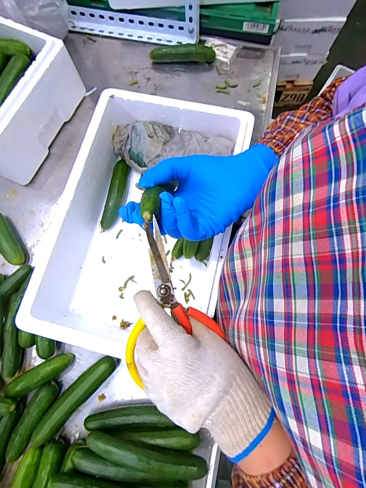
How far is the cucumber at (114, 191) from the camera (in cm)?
48.1
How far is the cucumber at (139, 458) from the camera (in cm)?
37.2
